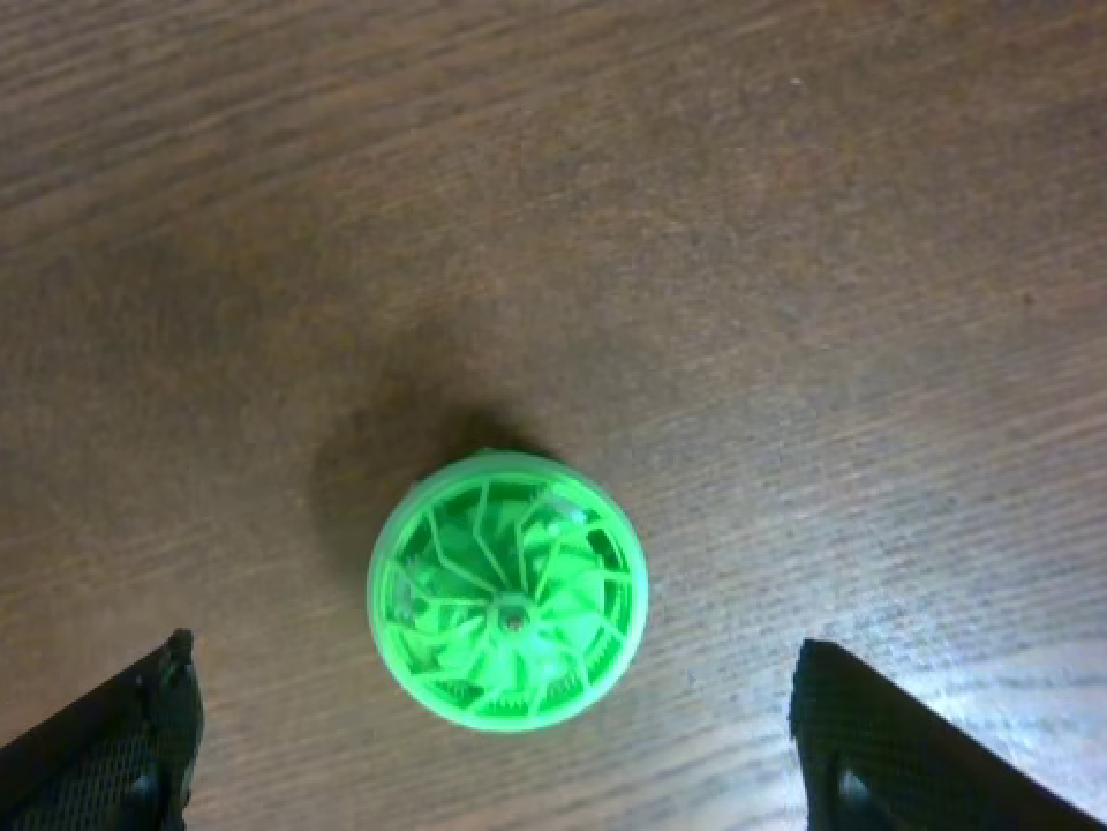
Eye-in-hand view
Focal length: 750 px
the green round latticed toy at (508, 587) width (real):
0.051 m
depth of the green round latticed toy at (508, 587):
0.132 m
